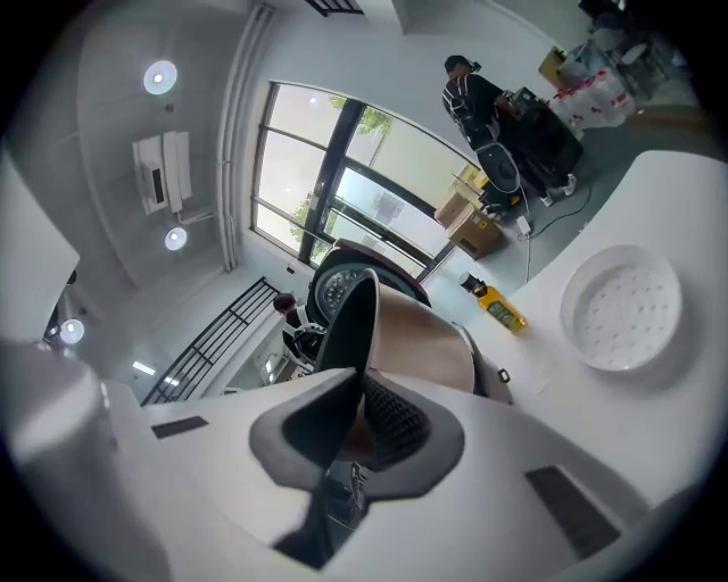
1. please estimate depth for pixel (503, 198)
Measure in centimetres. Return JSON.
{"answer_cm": 161.2}
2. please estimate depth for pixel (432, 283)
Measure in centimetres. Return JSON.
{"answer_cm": 294.3}
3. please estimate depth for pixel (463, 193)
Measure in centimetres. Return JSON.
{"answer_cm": 197.6}
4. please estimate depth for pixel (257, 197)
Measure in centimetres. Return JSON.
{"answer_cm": 347.6}
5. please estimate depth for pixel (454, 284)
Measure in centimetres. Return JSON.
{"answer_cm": 222.9}
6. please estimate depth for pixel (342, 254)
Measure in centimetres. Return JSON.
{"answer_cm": 29.2}
